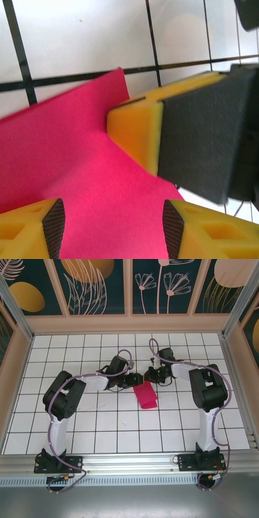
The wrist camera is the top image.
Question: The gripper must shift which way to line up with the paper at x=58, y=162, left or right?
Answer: left

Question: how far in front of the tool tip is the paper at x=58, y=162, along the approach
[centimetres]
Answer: 1.7 centimetres

